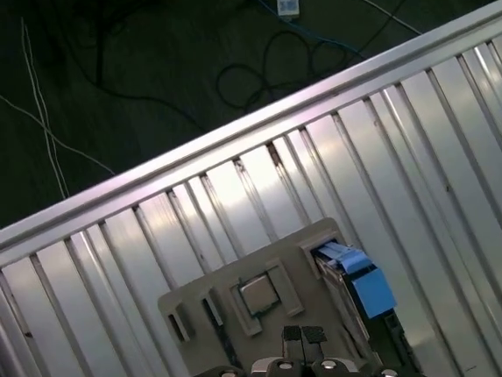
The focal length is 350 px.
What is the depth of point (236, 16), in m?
1.230
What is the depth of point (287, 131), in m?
0.383
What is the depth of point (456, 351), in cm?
38.1
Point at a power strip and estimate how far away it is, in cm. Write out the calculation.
Position in the image: (289, 7)
Endpoints: (277, 6), (299, 6)
Apparent size = 299 - 277 = 22 px
Physical size ≈ 7.8 cm
Depth = focal length · physical size / apparent size = 350 · 7.8 / 22 = 124.1 cm
